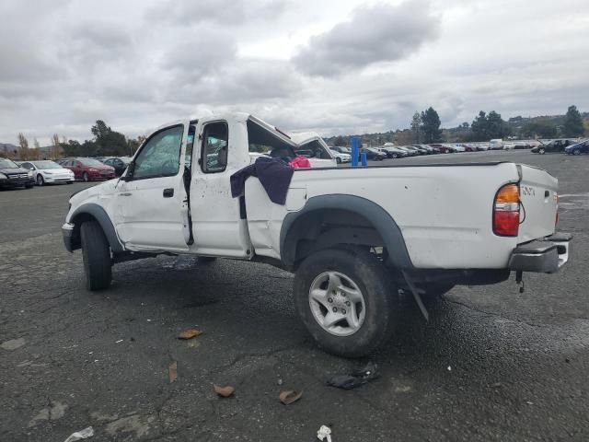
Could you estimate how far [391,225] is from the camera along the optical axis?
3088mm

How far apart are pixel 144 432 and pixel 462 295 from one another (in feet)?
11.8

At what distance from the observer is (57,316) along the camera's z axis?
467cm

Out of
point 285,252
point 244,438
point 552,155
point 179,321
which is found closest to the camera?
point 244,438

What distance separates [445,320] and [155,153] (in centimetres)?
352

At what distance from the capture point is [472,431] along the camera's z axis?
252 cm

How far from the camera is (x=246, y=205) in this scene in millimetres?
3936

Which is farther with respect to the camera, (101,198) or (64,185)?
(64,185)

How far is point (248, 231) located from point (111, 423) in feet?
6.12

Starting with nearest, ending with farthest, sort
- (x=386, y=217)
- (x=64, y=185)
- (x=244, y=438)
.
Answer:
(x=244, y=438) → (x=386, y=217) → (x=64, y=185)

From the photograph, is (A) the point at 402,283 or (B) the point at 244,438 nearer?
(B) the point at 244,438

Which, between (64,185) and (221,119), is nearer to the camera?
(221,119)

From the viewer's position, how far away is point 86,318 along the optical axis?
4.58 meters

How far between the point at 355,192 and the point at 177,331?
2175 mm

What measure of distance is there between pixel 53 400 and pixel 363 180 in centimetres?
263

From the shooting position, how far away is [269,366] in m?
3.40

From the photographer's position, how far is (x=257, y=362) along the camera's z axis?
346cm

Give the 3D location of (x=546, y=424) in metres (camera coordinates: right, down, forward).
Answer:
(1.45, 1.17, 2.56)

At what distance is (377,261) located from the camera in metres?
3.36

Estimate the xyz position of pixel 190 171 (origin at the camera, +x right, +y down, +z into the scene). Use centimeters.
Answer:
(-103, -49, 444)

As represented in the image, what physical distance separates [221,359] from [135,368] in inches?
25.7

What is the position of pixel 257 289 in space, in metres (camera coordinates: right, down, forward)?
(-0.45, 0.82, 5.35)

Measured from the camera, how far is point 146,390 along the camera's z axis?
3111 mm
